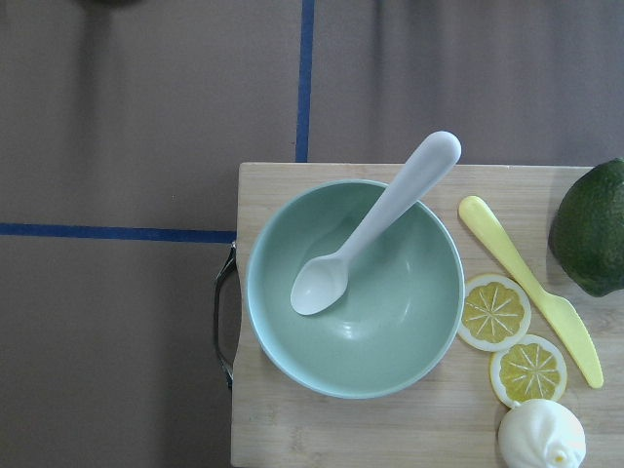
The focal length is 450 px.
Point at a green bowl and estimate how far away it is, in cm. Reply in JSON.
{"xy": [371, 345], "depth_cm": 31.8}
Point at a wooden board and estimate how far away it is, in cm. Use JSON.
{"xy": [439, 423], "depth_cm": 35.1}
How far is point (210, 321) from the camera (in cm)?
36.9
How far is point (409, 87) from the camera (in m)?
0.370
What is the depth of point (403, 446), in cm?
35.1
